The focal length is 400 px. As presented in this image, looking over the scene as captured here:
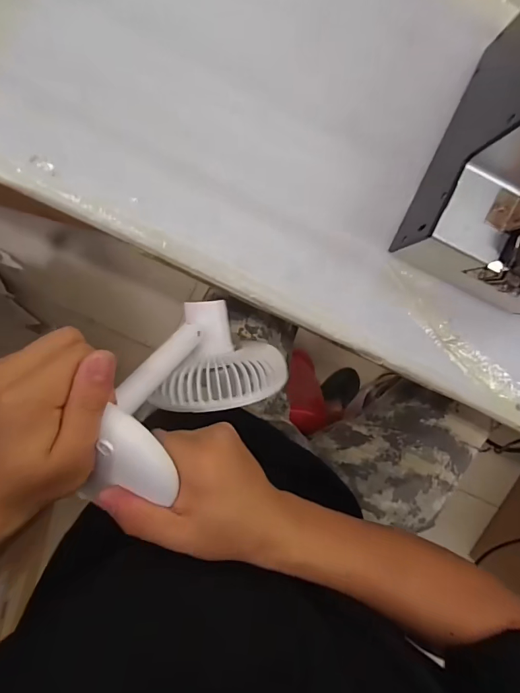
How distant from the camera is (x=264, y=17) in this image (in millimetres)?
308

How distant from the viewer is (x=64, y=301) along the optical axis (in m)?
1.08

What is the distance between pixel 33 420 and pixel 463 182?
293mm

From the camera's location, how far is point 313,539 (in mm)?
274

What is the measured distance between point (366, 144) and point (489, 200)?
111 mm

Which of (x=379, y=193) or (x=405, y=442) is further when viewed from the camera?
(x=405, y=442)

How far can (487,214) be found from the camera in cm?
26.7

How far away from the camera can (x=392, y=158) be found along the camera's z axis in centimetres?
32.7

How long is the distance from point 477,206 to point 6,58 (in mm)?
365

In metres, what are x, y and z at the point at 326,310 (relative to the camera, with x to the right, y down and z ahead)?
(0.058, -0.031, 0.344)

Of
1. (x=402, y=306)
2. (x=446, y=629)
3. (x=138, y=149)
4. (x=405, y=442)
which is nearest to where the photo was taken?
(x=446, y=629)

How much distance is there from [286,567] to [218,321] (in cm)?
19.9

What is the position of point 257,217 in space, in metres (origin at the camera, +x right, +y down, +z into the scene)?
(-0.002, -0.104, 0.320)

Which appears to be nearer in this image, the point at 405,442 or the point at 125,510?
the point at 125,510

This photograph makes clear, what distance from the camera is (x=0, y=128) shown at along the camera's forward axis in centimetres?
31.4

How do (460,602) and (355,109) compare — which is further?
(355,109)

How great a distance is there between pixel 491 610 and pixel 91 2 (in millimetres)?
537

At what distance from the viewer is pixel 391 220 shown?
1.092 ft

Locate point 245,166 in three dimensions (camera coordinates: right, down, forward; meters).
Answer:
(-0.011, -0.141, 0.312)

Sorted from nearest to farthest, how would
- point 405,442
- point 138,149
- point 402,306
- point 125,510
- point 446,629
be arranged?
point 125,510 → point 446,629 → point 138,149 → point 402,306 → point 405,442

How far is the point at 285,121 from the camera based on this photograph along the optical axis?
0.31m

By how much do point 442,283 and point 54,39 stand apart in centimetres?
36.5

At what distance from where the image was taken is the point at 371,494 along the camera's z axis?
508mm
